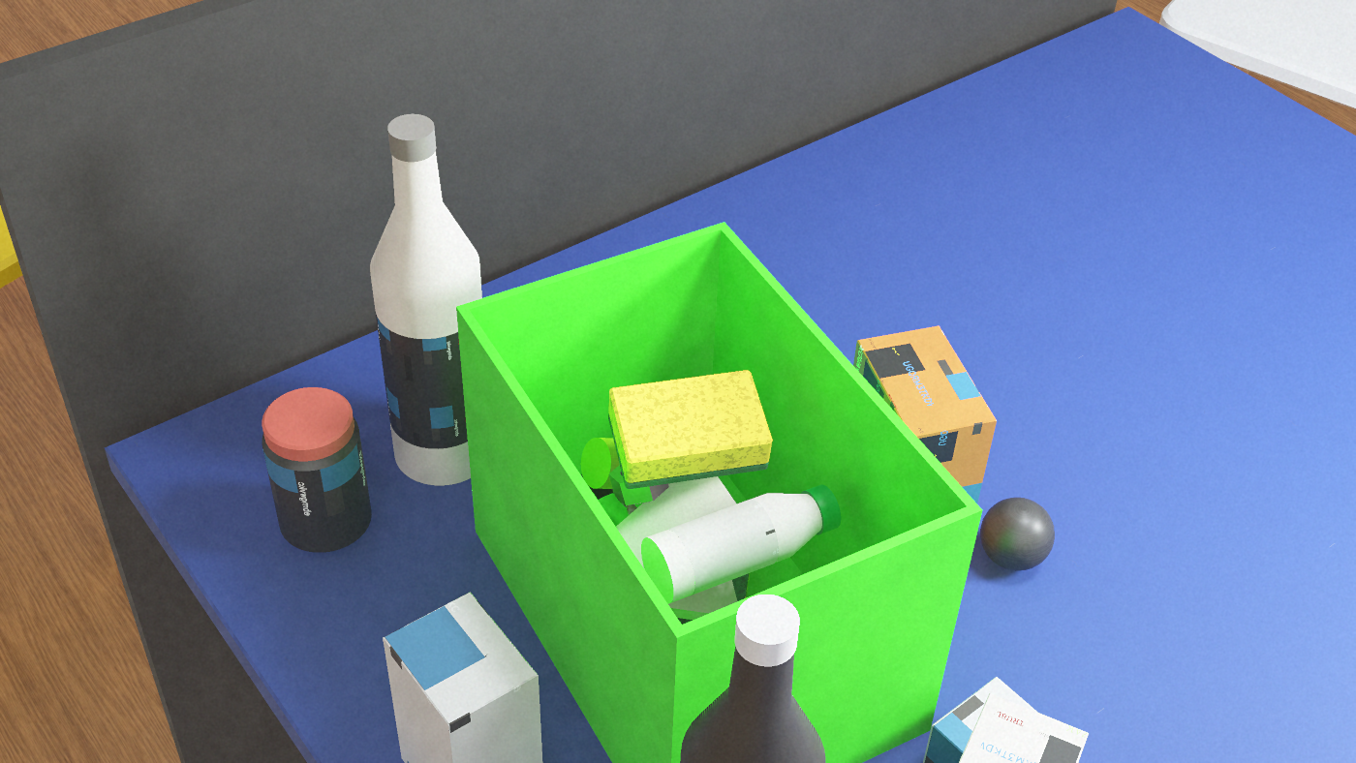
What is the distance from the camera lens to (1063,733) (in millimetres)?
937

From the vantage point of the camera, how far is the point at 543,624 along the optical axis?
3.611 feet

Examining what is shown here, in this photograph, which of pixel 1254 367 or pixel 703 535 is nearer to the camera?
pixel 703 535

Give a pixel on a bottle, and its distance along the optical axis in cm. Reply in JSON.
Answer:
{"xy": [423, 311], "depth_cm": 110.7}

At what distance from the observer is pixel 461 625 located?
97.1 cm

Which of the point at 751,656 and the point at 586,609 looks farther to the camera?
the point at 586,609

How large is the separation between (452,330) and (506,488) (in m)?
0.126

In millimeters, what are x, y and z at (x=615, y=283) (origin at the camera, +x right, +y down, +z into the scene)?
(-42, -67, 1093)

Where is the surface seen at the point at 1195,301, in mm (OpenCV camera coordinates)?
(453, -70, 1412)

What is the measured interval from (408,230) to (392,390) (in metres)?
0.145

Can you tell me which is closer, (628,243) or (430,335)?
(430,335)

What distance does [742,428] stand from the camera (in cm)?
103.2

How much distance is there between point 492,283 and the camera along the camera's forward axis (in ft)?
4.601

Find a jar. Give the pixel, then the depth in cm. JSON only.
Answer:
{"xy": [316, 470], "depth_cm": 111.1}

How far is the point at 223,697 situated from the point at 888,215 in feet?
2.559

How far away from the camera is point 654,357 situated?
1161 millimetres

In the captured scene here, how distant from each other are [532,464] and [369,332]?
433 mm

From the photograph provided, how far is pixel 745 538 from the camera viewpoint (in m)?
1.001

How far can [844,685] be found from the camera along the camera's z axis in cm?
98.0
